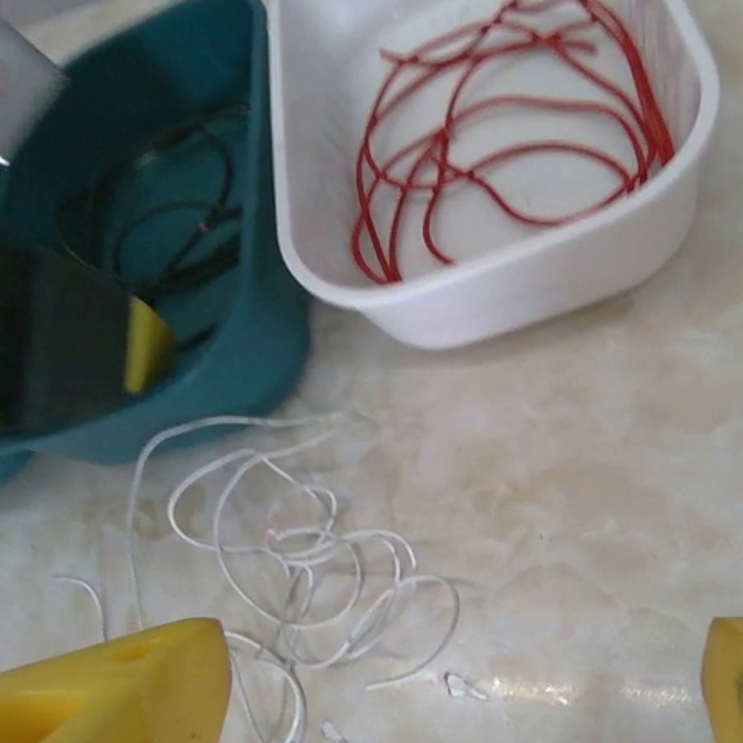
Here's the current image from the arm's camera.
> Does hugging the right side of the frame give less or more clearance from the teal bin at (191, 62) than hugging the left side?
more
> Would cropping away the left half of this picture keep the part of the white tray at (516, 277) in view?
yes
